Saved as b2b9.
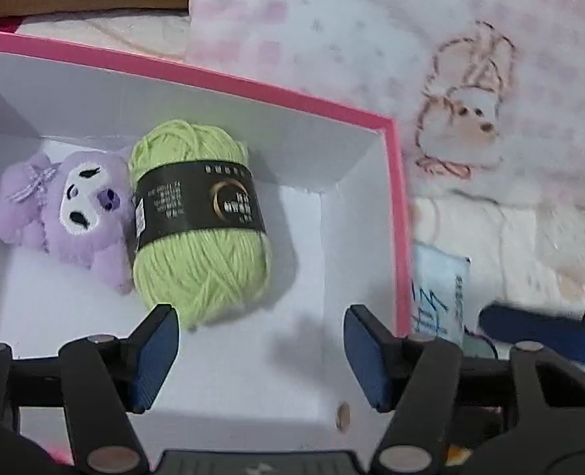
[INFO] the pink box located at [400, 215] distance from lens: 276 mm
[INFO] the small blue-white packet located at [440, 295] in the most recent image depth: 369 mm
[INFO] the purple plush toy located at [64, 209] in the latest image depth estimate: 276 mm
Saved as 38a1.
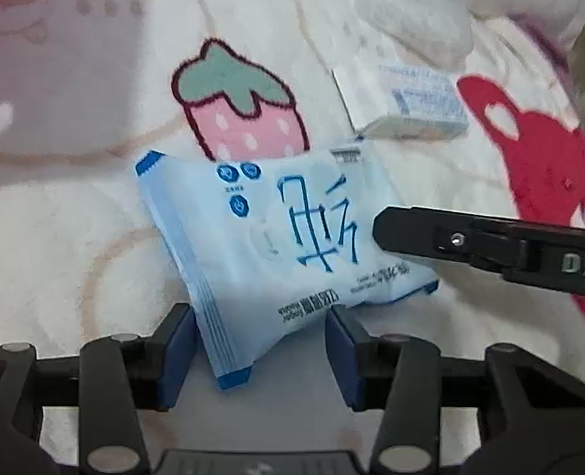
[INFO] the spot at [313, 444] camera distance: 168 mm
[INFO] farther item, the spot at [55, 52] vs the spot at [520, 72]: the spot at [520, 72]
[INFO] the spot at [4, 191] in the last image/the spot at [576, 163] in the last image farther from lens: the spot at [576, 163] in the last image
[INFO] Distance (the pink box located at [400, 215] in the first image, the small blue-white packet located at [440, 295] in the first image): 122 mm
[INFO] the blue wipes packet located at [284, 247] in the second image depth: 169 mm
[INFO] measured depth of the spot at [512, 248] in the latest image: 149 mm
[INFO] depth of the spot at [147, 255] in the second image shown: 168 mm
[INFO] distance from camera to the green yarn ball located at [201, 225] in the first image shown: 267 mm
